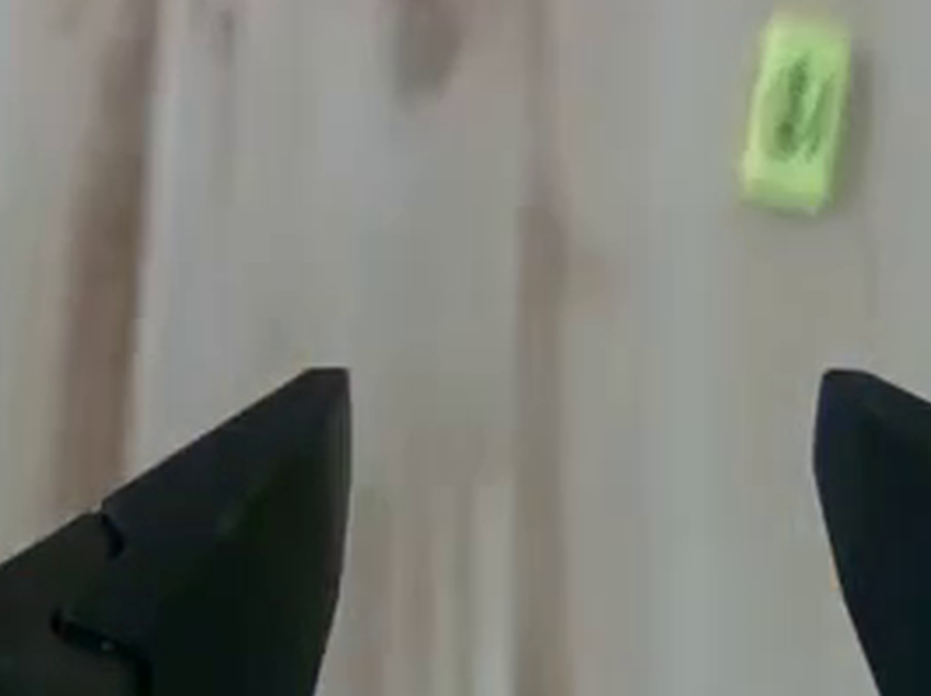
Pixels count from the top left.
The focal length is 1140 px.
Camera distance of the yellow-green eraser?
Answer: 287 mm.
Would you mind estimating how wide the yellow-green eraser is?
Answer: 26 mm.
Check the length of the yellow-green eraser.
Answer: 52 mm.
